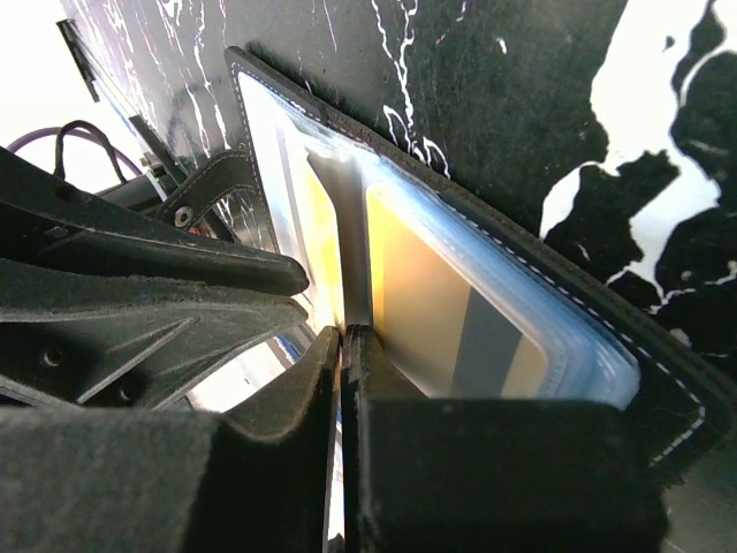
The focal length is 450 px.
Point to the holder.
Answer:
(344, 252)

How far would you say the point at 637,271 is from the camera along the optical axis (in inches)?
2.60

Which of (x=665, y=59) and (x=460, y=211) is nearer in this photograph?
(x=665, y=59)

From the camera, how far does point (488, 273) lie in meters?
0.08

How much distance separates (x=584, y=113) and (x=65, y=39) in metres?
0.65

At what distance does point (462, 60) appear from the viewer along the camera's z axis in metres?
0.07

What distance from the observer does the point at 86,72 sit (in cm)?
54.8

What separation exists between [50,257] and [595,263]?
15.8cm

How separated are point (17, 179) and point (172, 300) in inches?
2.42

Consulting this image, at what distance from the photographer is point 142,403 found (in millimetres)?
162

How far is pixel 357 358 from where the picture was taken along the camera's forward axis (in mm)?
114

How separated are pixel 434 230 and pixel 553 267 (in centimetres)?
2.4

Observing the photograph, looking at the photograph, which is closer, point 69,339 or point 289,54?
point 289,54

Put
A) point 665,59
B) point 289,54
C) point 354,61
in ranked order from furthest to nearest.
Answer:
point 289,54
point 354,61
point 665,59

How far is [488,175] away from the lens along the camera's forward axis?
0.08 m

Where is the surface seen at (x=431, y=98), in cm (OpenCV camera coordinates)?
(1.2, -3.4, 8.5)

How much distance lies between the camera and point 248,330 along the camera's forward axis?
0.503ft

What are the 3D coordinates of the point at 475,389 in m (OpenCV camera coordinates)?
(0.023, 0.024, 0.098)
